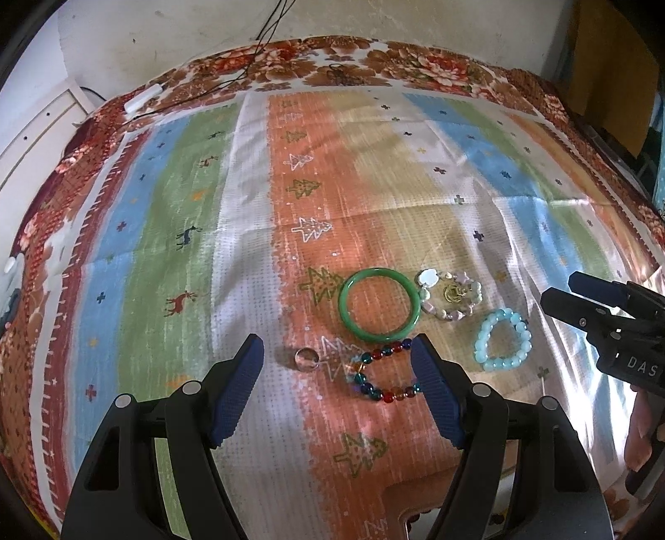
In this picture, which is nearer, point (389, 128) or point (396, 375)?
point (396, 375)

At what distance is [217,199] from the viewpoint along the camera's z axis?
289 millimetres

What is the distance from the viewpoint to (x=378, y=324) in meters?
0.21

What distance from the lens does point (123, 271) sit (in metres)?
0.23

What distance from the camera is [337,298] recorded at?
224 mm

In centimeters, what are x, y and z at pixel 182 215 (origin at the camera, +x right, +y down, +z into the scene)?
(-18.5, -6.7, 27.3)

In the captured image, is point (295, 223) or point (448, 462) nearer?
point (448, 462)

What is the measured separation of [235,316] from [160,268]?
0.366ft

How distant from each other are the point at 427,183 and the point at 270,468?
0.35 m

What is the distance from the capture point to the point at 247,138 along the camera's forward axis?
0.36 meters

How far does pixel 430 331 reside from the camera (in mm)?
207

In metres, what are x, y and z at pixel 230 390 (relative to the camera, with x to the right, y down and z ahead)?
(-0.036, 0.042, 0.077)

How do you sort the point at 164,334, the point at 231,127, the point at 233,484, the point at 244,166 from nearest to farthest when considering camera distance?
the point at 233,484
the point at 164,334
the point at 244,166
the point at 231,127

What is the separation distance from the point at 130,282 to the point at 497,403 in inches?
12.72

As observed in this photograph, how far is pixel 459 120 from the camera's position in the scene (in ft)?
1.42

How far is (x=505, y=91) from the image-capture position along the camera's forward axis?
585 millimetres

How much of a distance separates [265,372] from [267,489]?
96mm

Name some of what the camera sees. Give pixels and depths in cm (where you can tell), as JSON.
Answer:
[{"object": "smooth green jade-like bangle", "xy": [379, 304]}, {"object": "small gold charm", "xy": [452, 294], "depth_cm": 22.6}, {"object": "striped printed cloth", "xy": [249, 249], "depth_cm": 24.9}, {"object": "small clear round ring", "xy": [306, 358]}]
